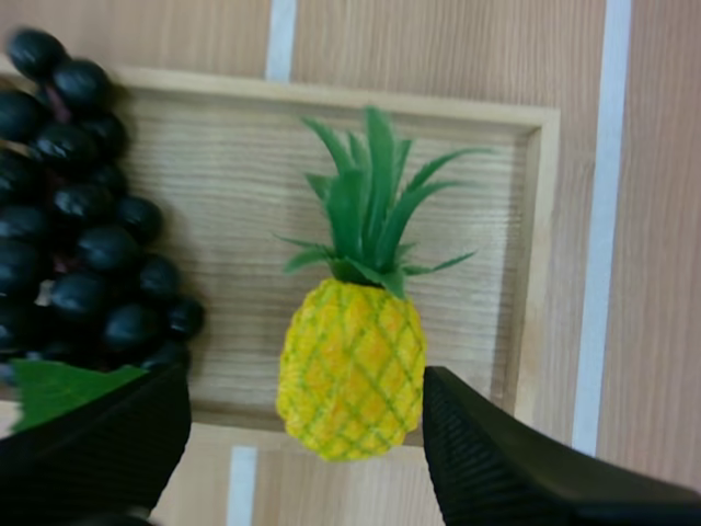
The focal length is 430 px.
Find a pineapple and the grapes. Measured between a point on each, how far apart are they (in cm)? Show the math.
Pineapple: at (351, 366), depth ≈ 14.2 cm
Grapes: at (83, 236), depth ≈ 16.2 cm
Gap in the image plane ≈ 11.3 cm
Depth gap = 16.2 - 14.2 = 2.0 cm
Straight-line distance = sqrt(gap in the image plane^2 + depth gap^2) = sqrt(11.3^2 + 2.0^2) = 11.5 cm
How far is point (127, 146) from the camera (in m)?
0.202
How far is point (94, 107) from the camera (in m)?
0.178
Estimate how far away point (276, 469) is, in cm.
20.8
